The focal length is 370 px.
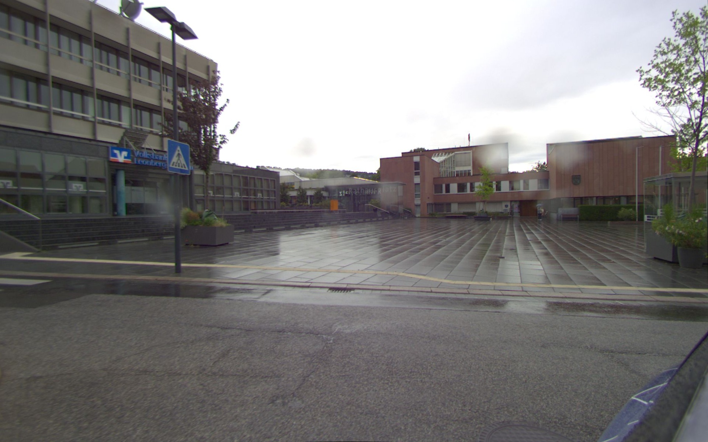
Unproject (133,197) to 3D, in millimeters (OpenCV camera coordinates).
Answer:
(-13757, -1184, 23358)

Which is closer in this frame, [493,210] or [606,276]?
[606,276]

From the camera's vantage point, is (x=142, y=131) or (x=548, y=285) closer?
(x=548, y=285)

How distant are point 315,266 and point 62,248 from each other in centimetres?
903

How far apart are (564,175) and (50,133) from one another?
52.1 m

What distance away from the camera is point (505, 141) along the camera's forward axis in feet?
224

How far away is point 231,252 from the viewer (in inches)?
475

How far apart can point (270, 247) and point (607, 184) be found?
47.2m

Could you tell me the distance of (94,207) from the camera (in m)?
20.3

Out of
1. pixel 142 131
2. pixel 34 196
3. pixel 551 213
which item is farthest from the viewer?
pixel 551 213

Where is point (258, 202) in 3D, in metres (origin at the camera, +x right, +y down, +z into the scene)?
(-8.28, -1.31, 33.37)

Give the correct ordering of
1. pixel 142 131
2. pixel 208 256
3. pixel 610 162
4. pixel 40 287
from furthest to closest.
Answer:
pixel 610 162 > pixel 142 131 > pixel 208 256 > pixel 40 287

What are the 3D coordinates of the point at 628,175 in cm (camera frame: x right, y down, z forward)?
(3384, -488, 4441)

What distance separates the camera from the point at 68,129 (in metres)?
22.5

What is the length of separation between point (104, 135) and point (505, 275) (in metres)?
26.4

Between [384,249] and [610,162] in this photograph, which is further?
[610,162]

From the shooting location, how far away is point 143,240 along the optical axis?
15010 mm

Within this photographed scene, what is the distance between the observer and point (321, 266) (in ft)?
33.0

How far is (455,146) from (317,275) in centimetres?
6836

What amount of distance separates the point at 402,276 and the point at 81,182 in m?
19.2

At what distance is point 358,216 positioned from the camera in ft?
124

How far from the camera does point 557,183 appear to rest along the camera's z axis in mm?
48614

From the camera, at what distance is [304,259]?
10899 millimetres
